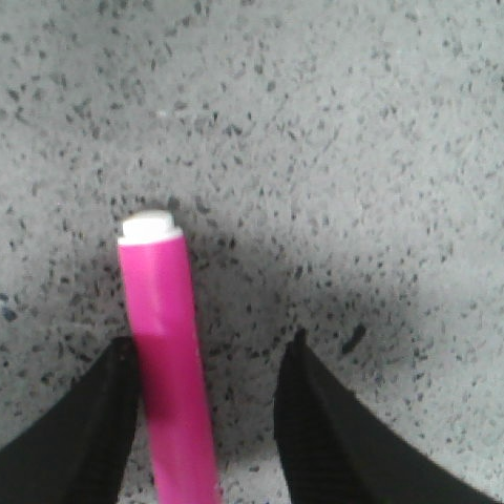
* **lateral correction for the pen @ column 167, row 358:** 9 mm to the left
* **depth at the pen @ column 167, row 358:** 110 mm
* **the pen @ column 167, row 358 vertical misalignment, end effector frame:** 8 mm up
